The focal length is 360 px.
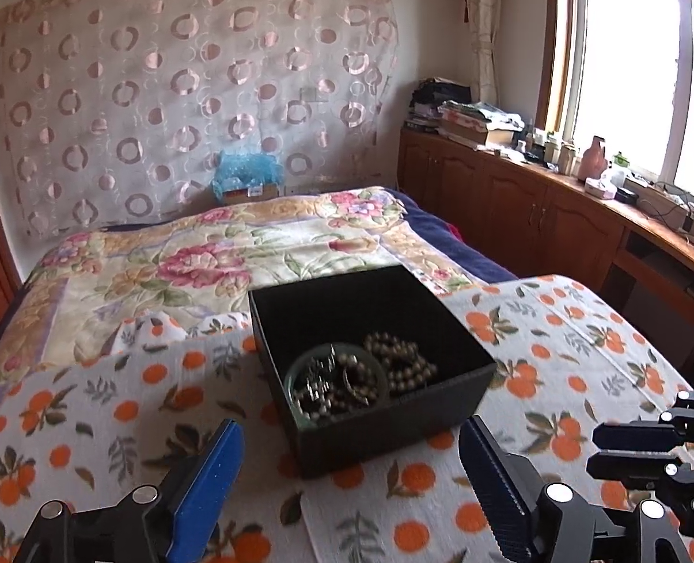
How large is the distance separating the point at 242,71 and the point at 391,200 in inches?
43.70

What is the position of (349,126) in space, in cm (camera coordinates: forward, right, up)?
(196.3, 1.1, 92.6)

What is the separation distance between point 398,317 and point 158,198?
6.157 feet

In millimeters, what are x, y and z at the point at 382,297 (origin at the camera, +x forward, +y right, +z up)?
(289, 29, -13)

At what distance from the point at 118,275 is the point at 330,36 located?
1649mm

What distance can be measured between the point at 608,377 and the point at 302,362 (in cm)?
28.7

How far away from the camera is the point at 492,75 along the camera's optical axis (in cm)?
172.1

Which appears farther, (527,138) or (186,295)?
(527,138)

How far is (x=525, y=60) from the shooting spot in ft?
5.085

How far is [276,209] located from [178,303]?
1.973 ft

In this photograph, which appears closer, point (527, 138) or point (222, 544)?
point (222, 544)

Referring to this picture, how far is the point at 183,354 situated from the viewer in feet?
0.872

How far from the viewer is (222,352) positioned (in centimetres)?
27.1

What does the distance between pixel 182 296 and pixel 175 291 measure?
1.49 inches

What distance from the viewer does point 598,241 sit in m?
1.093

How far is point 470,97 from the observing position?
1.863 meters

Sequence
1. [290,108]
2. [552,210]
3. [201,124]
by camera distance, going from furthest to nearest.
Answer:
[290,108] > [201,124] > [552,210]

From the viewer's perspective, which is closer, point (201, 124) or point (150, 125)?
point (150, 125)

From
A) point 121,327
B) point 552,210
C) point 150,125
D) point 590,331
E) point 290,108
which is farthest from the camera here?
point 290,108

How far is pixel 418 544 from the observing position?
0.493 feet

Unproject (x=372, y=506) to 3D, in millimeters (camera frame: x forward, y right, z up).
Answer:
(171, 15, -127)

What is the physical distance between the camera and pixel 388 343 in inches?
11.18

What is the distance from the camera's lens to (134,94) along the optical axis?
139.9cm
